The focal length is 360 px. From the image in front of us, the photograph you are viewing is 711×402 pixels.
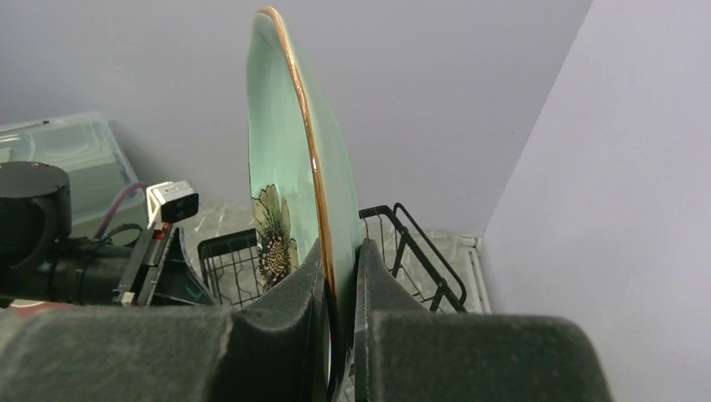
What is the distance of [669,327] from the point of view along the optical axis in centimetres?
37.3

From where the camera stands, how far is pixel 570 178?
566mm

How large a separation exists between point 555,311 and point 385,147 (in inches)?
16.65

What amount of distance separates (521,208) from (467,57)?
0.304 metres

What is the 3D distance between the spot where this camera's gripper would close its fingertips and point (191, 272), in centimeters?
26.1

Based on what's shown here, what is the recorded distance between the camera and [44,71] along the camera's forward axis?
69.2 centimetres

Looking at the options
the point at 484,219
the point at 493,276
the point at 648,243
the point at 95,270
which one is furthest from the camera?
the point at 484,219

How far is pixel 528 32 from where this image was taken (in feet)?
1.946

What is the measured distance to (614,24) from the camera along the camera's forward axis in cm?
50.5

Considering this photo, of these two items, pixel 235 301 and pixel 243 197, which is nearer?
pixel 235 301

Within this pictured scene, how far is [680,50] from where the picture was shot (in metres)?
0.399

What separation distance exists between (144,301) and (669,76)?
58.7 cm

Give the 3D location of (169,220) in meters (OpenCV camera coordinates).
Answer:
(-0.199, 0.022, 0.374)

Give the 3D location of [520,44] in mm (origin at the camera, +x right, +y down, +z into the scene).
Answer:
(266, -260, 606)

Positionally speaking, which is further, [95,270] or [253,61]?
[95,270]

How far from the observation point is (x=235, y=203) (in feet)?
2.852

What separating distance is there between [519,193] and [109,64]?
828 millimetres

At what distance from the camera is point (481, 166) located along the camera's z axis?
76.2 cm

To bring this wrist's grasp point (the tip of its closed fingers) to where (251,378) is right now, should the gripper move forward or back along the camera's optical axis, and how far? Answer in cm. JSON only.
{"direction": "back", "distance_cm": 11.3}

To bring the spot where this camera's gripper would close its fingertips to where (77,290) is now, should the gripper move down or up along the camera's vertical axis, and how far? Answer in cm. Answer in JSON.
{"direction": "down", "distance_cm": 5.9}

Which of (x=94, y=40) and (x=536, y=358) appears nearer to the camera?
(x=536, y=358)

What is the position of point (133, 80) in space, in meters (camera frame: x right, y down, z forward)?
(-0.440, -0.229, 0.694)

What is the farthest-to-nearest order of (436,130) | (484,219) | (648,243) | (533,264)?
1. (484,219)
2. (436,130)
3. (533,264)
4. (648,243)

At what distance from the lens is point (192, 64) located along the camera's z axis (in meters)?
0.668

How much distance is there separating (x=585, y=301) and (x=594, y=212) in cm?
12.4

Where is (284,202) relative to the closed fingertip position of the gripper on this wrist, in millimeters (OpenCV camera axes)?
(-44, -17, 86)

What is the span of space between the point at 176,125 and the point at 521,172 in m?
0.709
